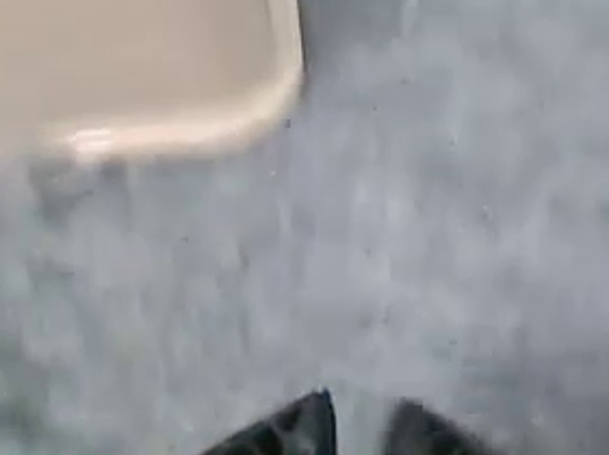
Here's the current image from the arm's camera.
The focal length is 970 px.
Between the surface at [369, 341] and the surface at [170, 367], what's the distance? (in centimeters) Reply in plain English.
Straight line: 3.6 centimetres.
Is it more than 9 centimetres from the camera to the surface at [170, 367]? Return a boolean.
true
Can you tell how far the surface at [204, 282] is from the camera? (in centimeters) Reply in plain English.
Estimated at 18.2 centimetres.
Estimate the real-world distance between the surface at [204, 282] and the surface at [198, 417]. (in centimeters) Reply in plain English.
It comes to 2.5 centimetres.
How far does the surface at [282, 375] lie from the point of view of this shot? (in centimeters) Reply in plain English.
I'd estimate 17.2 centimetres.
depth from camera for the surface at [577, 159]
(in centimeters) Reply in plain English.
The surface at [577, 159] sits about 18.2 centimetres away.
